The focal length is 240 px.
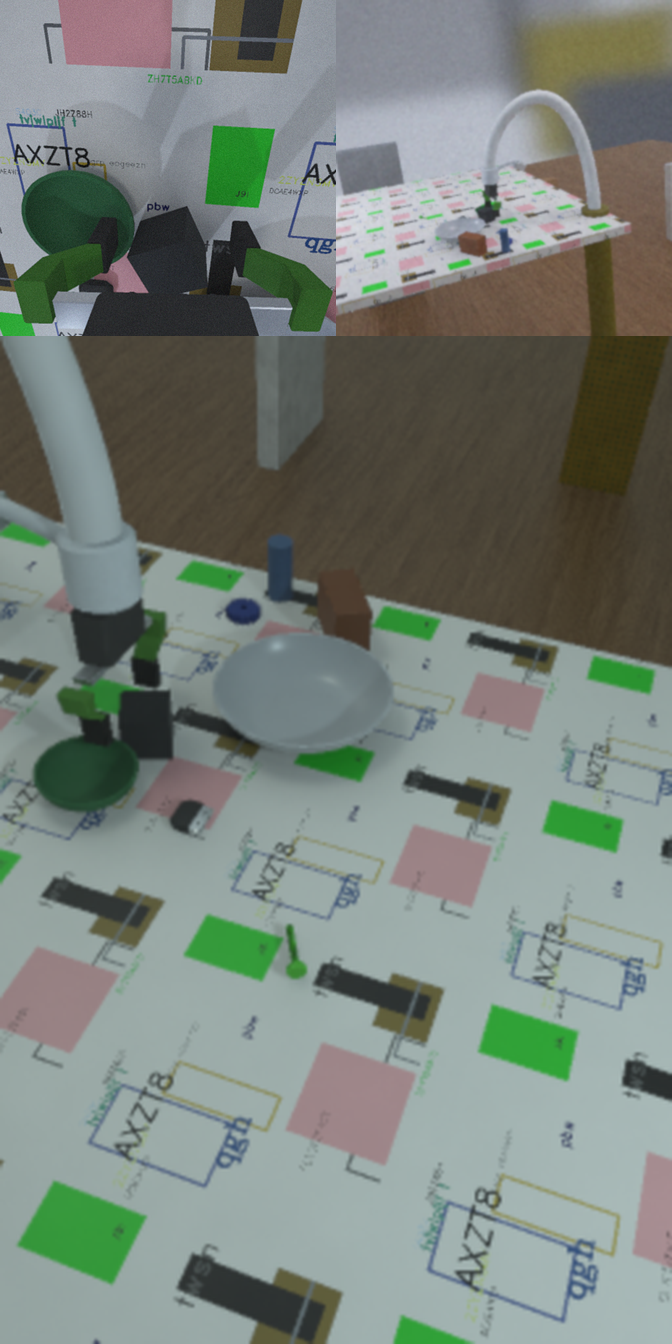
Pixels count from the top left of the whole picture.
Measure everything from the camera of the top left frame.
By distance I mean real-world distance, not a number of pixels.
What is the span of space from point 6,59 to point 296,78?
0.184m

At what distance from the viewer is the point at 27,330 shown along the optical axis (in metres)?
0.269

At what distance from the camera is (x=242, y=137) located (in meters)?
0.161

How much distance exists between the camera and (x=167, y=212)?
190 millimetres

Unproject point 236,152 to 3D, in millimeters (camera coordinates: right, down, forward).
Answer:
(48, -10, 166)

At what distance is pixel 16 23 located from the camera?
0.150 meters

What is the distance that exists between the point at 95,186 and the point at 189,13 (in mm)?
130

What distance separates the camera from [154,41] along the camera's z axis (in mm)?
145

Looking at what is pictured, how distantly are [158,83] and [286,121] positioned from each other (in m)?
0.086

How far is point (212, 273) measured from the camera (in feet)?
0.686

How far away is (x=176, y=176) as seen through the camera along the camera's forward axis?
17.7cm

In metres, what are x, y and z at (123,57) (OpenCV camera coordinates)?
(-0.027, -0.068, 0.151)

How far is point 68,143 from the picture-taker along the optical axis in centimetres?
17.7

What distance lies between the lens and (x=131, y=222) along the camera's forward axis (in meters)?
0.169

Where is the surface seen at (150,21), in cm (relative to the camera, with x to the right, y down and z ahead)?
(-1.0, -8.5, 14.2)
